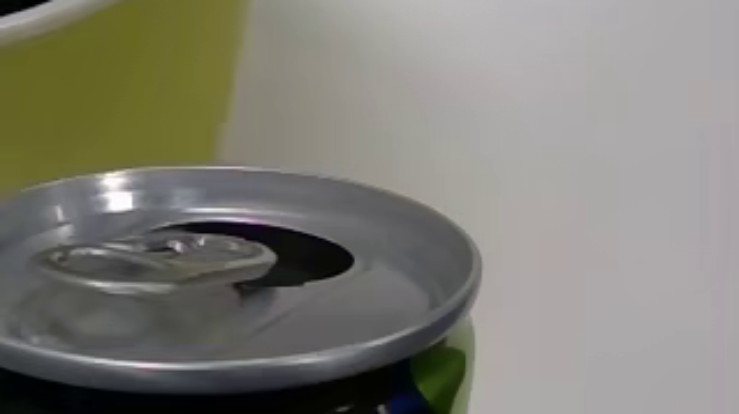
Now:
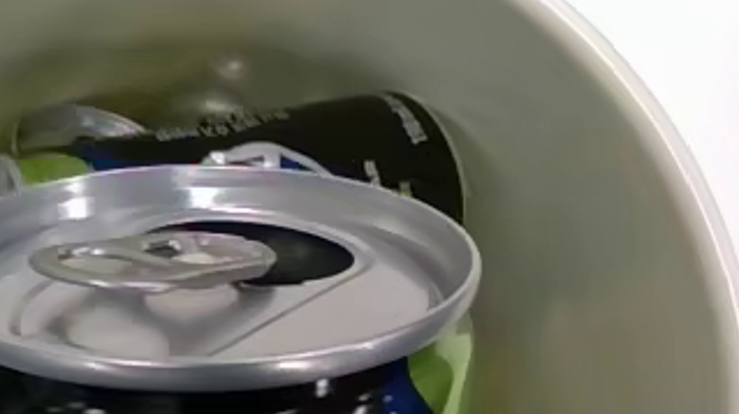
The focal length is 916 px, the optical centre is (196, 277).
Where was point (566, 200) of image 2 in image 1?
out of view
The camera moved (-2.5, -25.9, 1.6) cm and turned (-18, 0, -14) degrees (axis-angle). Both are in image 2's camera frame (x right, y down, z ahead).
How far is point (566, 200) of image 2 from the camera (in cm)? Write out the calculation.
Same point in image 1: out of view, so can't triangulate
Depth ≈ 20.1 cm
